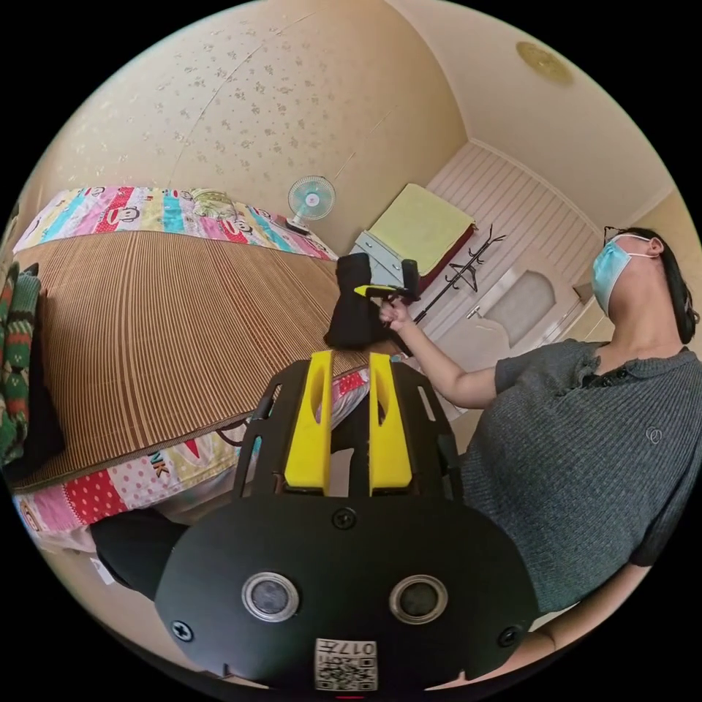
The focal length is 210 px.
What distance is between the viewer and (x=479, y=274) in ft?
7.233

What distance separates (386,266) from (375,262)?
0.486 feet

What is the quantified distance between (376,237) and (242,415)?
8.633ft

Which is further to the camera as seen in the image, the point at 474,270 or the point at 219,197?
the point at 474,270

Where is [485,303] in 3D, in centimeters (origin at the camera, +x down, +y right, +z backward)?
(-69.3, 169.5, -227.5)

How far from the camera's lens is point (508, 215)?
1.799 meters

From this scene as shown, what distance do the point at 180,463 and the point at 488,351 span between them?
2993 mm

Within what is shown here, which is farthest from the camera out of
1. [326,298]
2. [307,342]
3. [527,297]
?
[527,297]

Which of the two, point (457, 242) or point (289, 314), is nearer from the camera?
point (289, 314)

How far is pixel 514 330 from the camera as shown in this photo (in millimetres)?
2156

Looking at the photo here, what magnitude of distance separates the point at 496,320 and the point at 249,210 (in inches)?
115.19

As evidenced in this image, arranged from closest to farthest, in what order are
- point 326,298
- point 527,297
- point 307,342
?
point 307,342 → point 326,298 → point 527,297

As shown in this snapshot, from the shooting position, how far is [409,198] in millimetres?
2112

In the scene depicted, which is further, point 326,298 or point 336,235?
point 336,235

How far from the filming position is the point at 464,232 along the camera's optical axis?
1939 millimetres

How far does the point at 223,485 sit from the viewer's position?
0.374m

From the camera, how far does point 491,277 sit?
7.007 feet

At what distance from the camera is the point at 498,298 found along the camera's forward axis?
2.174m

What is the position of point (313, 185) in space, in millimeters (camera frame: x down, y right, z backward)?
(-1354, -311, -1275)

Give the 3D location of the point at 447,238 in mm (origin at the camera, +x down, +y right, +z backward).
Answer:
(-1392, 1109, -2046)

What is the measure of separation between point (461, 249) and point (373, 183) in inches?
53.10

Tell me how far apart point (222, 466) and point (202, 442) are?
0.066 meters

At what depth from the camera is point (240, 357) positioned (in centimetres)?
49.8
